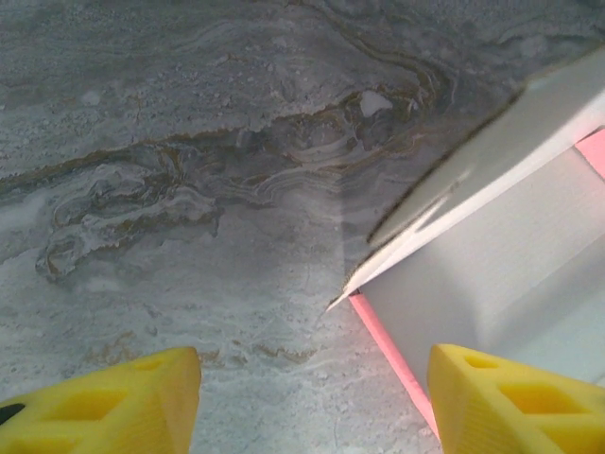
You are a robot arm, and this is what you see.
Would you say point 354,190 is behind point 181,435, depth-wise, from the camera's view? Write 1 for yes and 0 for no.
Answer: 1
what depth is point 283,421 at
I need it in cm. Roughly is fine.
Answer: 20
From the camera's viewpoint, is point 267,422 closer in than point 510,209? Write 1 for yes and 0 for no.
Answer: 1
When you look at this photo, can you tell me which of the two, point 78,191 or point 140,389, is positioned farther away from the camera that took it?
Answer: point 78,191
